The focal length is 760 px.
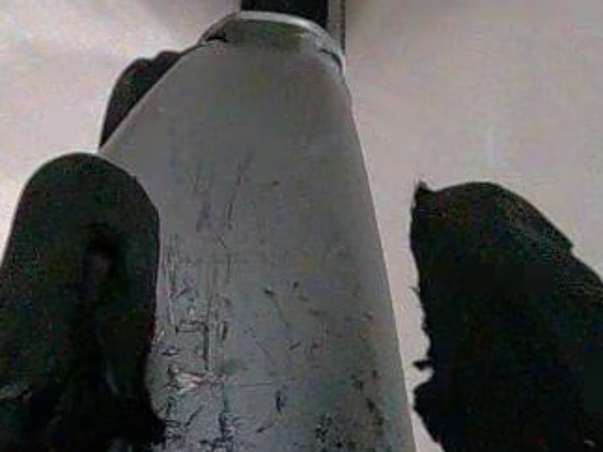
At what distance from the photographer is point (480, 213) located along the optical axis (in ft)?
0.294

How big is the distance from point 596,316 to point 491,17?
0.522m

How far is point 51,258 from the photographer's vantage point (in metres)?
0.071

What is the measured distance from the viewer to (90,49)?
1.855ft

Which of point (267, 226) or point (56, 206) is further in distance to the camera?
point (267, 226)

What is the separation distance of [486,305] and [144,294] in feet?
0.117

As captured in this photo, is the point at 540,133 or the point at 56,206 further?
the point at 540,133

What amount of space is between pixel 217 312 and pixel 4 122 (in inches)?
21.22

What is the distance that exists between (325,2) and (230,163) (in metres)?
0.422

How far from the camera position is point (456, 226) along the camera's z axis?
9.0 centimetres

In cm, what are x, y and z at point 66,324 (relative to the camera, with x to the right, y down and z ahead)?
(-2.1, 0.9, 6.6)

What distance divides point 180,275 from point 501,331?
5.6 centimetres

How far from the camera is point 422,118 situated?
0.587m

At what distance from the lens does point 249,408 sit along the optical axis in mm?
101

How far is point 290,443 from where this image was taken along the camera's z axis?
0.099m

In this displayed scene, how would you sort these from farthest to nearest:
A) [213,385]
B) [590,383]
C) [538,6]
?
[538,6]
[213,385]
[590,383]

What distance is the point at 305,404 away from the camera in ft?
0.343

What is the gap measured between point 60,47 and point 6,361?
0.550 m

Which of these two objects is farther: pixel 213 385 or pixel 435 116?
pixel 435 116

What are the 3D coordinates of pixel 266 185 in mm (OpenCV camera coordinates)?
(-7, -8, 145)

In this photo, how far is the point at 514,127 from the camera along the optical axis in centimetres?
59.3

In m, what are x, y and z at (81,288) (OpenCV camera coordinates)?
(-0.020, 0.006, 0.070)

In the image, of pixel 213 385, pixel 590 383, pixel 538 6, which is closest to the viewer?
pixel 590 383
